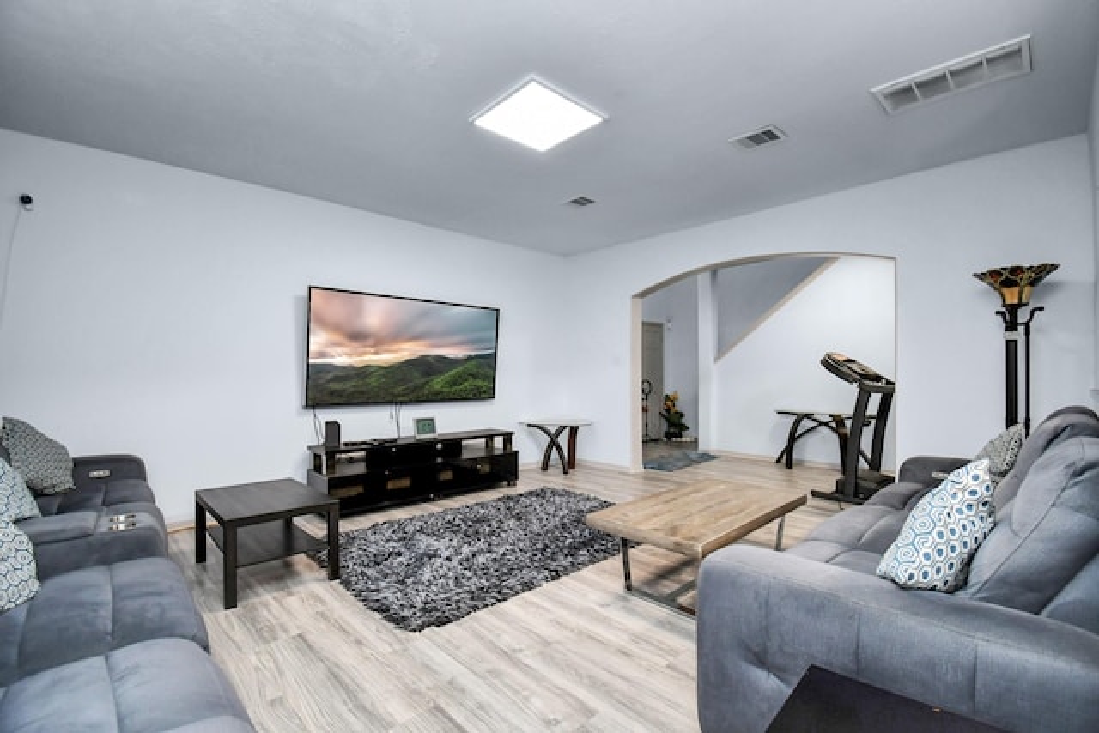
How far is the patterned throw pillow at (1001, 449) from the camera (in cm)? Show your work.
Edge pixels: (1026, 430), (989, 467)
True size: about 25.2 cm
Apparent size = sqrt((1026 - 989)^2 + (467 - 430)^2) = 52 px
Focal length: about 500 px
Distance from the camera = focal length * true size / apparent size = 500 * 25.2 / 52 = 242.3 cm
